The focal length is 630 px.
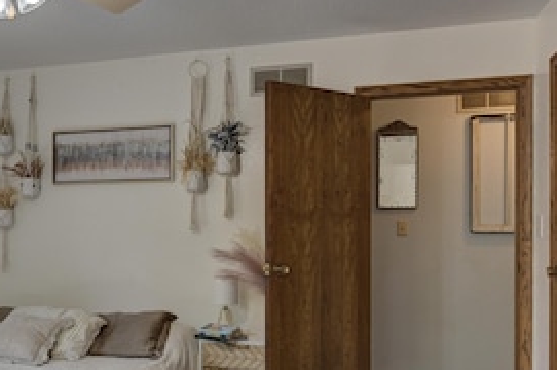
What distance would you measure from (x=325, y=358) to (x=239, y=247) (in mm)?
881

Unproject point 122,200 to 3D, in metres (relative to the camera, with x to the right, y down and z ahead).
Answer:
(-1.10, 0.10, 4.32)

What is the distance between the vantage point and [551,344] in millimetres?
3553

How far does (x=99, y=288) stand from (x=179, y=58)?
1691 mm

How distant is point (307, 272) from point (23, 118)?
236cm

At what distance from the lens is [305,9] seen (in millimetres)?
3622

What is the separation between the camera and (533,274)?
3902 mm

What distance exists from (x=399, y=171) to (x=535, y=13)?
1.50m

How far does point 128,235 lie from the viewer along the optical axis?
429cm

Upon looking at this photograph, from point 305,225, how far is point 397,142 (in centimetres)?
169

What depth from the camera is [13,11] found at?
204 cm

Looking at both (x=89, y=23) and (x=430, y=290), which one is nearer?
(x=89, y=23)

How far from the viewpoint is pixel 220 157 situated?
13.7 feet

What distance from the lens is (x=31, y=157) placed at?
4.36 m

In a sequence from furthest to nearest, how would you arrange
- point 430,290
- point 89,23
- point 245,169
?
point 430,290, point 245,169, point 89,23

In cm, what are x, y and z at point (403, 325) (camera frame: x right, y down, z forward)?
(90, 108, 504)

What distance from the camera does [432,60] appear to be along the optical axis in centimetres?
414

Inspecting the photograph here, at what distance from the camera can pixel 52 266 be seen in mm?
4327

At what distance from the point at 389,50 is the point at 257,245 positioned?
4.69 ft

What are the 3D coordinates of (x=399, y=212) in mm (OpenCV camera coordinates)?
(870, 226, 5131)

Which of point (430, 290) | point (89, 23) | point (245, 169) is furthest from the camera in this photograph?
point (430, 290)

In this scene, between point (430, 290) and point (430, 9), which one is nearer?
point (430, 9)

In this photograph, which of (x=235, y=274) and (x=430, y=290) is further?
(x=430, y=290)
